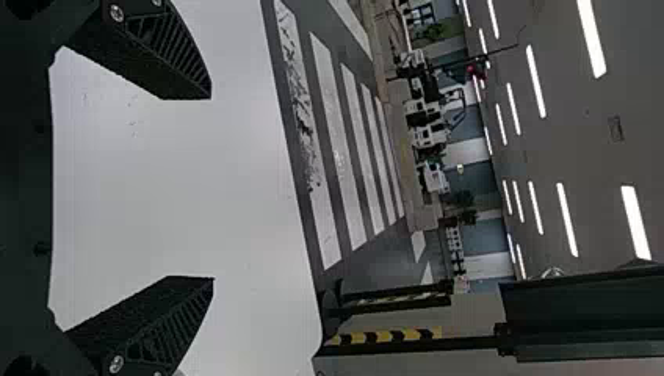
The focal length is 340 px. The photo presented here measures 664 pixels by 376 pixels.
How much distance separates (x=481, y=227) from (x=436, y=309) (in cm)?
1343.0

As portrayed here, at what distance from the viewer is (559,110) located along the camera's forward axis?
16.299 feet

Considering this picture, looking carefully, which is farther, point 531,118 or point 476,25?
point 476,25

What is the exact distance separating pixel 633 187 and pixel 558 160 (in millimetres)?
2334

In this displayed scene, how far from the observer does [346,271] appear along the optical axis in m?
3.067

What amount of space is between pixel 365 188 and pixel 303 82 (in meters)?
1.701

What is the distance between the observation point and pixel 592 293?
4.506 ft

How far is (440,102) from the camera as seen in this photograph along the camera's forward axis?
10088 millimetres

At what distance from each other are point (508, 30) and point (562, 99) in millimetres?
2998

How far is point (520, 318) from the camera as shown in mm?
1441

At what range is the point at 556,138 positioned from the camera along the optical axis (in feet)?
17.731

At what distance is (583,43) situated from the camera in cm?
377.9

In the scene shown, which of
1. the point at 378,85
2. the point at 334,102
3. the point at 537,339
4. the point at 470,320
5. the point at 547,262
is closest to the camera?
the point at 537,339

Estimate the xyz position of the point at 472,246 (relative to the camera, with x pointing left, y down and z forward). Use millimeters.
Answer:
(-5985, 2678, 15070)

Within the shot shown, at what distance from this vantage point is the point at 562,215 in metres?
5.916

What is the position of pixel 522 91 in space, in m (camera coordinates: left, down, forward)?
(-3.803, -1.953, 6.954)

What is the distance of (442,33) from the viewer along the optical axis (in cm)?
1472.0

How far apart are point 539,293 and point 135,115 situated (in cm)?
161.4

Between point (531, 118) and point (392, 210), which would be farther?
point (531, 118)

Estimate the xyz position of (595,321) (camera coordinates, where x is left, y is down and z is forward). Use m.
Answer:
(-1.027, 0.539, 1.340)

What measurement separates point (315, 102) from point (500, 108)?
8.306 meters

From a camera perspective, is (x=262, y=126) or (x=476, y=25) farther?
(x=476, y=25)

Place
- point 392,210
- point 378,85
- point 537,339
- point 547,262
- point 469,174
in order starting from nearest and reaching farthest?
1. point 537,339
2. point 392,210
3. point 378,85
4. point 547,262
5. point 469,174
